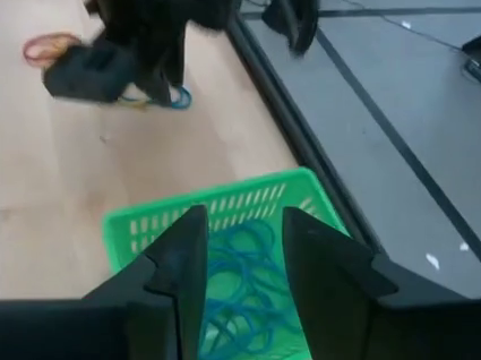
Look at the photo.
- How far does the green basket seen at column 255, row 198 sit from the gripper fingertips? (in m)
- 0.165 m
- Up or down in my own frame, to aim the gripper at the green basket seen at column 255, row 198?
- down
